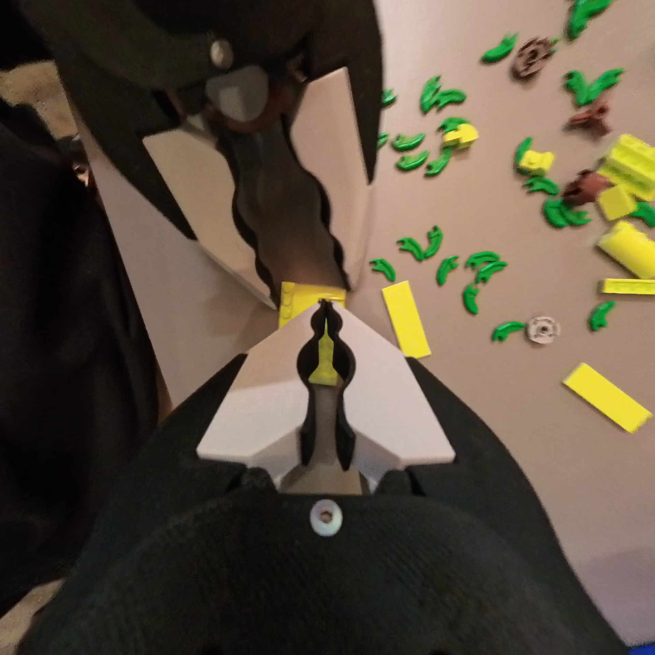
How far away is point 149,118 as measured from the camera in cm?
9.1

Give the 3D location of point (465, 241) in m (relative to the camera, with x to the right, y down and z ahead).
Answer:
(0.083, -0.052, 0.165)

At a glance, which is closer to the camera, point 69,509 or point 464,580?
point 464,580

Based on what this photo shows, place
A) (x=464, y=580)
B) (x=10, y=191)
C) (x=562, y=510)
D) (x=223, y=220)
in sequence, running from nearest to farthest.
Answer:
(x=464, y=580), (x=223, y=220), (x=10, y=191), (x=562, y=510)

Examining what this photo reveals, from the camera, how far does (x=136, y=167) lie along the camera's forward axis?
100mm

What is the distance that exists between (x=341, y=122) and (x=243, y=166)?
0.096 m

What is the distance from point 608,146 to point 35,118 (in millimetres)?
358

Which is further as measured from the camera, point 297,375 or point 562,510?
point 562,510

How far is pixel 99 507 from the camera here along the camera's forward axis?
20.1cm

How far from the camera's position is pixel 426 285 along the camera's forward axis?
0.559 feet

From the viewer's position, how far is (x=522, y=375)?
0.170 meters

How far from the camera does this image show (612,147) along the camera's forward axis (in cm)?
14.7

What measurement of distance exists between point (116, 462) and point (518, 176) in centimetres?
32.2

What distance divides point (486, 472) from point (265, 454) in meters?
0.050

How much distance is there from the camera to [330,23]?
0.083m

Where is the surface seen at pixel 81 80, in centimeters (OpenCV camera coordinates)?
(-7.3, -7.3, 8.1)

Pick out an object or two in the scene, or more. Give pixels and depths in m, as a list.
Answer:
- assembly (291, 301): 0.174 m

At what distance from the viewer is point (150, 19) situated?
0.073 meters
